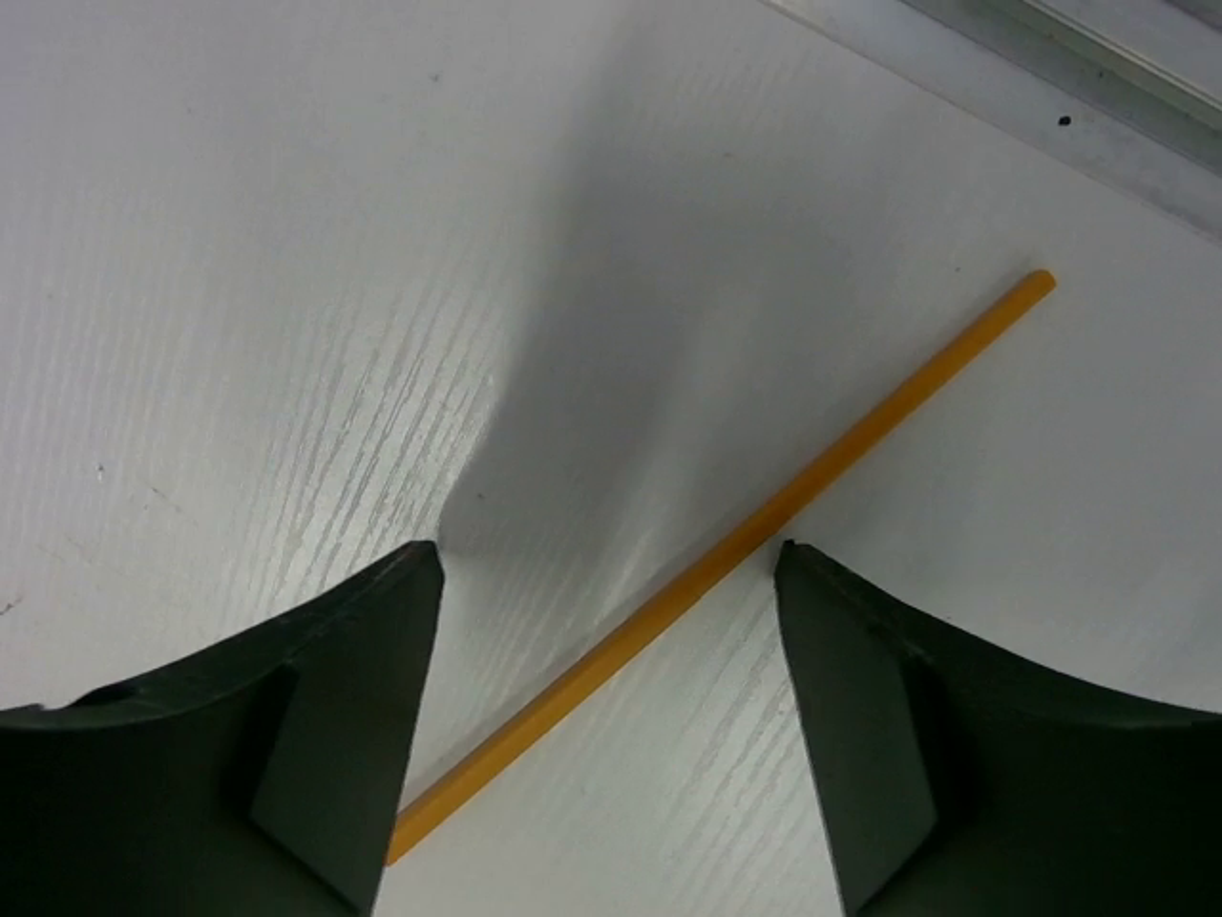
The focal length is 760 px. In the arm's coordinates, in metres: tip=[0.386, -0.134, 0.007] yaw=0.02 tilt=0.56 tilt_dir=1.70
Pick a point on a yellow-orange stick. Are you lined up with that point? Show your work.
Yellow-orange stick: at (680, 593)
Spot straight below the gripper: (605, 553)
Gap right in the picture ≈ 0.016 m
Gap up in the picture ≈ -0.008 m
Picture right, in the arm's axes = (cos(yaw), sin(yaw)) = (cos(0.02), sin(0.02)) = (1.000, 0.020)
Picture up, in the arm's axes = (-sin(yaw), cos(yaw)) = (-0.020, 1.000)
Move = gap right × picture right + gap up × picture up = 0.016 × (1.000, 0.020) + (-0.008) × (-0.020, 1.000) = (0.016, -0.008) m
New position = tip + move = (0.386, -0.134) + (0.016, -0.008) = (0.402, -0.142) m
Length of the move = √(0.016² + (-0.008)²) = 0.018 m
Lined up (within 0.02 m)? 0.018 < 0.02, so yes
